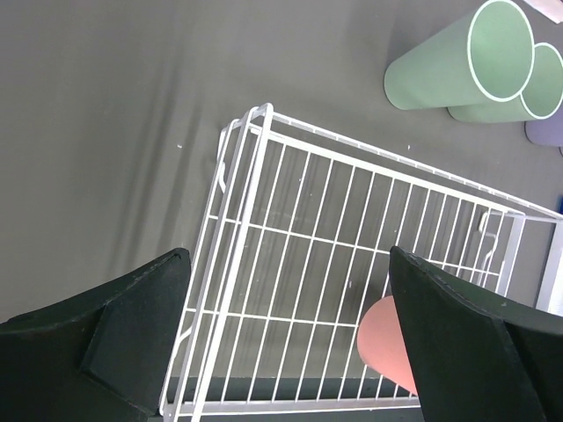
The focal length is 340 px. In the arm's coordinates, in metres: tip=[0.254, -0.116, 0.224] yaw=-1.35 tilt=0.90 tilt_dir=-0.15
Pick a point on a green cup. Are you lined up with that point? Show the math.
Green cup: pixel (489, 46)
Spot straight below the gripper: (241, 236)
Error right in the image ≈ 0.269 m
Error up in the image ≈ 0.174 m
Image right, in the arm's axes = (cos(yaw), sin(yaw)) = (cos(-1.35), sin(-1.35)) = (0.219, -0.976)
Image up, in the arm's axes = (-sin(yaw), cos(yaw)) = (0.976, 0.219)
Move = error right × image right + error up × image up = 0.269 × (0.219, -0.976) + 0.174 × (0.976, 0.219) = (0.229, -0.224) m
Goal = tip + move = (0.254, -0.116) + (0.229, -0.224) = (0.483, -0.340) m
Distance to move = √(0.229² + (-0.224)²) = 0.320 m
Lined up (within 0.02 m)? 0.320 ≥ 0.02, so no
